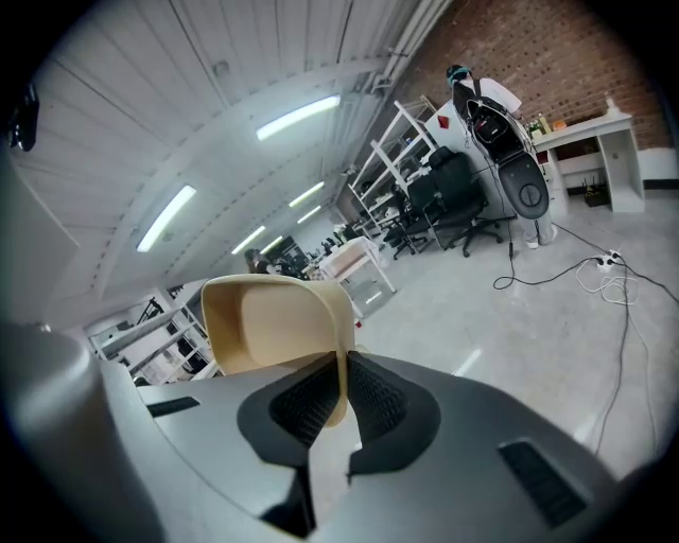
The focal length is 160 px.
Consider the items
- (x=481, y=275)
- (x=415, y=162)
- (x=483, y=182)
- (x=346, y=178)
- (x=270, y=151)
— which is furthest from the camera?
(x=346, y=178)

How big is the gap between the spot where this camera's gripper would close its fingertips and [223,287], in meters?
0.126

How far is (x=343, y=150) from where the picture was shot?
352.3 cm

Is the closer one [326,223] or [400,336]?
[400,336]

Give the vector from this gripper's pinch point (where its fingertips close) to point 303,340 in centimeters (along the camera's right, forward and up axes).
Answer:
(-3.0, 3.2, -1.0)

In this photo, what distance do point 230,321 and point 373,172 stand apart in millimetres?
4425

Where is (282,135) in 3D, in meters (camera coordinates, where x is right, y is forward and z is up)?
(-0.973, 1.996, 2.173)

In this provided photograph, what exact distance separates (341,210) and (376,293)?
3.671 meters

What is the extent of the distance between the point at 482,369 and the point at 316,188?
184.91 inches

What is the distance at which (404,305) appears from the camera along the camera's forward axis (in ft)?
4.945

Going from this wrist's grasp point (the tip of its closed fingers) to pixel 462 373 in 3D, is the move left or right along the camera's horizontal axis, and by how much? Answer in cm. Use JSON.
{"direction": "right", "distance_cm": 63.7}

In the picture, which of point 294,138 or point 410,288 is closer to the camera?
point 410,288

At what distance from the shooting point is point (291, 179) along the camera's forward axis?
11.314ft

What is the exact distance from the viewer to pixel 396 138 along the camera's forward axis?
2321 millimetres

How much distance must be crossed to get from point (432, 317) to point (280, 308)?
1.298m

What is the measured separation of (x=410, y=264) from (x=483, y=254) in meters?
1.003

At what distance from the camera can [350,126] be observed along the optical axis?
2.377 meters

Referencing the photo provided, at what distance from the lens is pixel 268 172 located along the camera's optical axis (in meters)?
2.649

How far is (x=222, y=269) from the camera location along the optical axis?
418.0 cm

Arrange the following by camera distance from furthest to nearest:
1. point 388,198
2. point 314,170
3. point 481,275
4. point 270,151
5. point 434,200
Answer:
point 314,170, point 388,198, point 270,151, point 434,200, point 481,275

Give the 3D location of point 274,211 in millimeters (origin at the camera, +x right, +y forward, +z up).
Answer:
(-2067, 4364, 1800)

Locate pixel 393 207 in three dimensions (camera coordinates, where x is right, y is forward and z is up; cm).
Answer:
(111.1, 344.2, 148.9)

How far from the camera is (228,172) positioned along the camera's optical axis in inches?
75.43

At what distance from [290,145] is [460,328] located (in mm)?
3458

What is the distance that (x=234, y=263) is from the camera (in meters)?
4.545

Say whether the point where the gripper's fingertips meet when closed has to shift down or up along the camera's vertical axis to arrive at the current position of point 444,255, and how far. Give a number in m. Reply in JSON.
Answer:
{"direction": "up", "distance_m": 0.265}

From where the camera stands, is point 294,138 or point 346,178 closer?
point 294,138
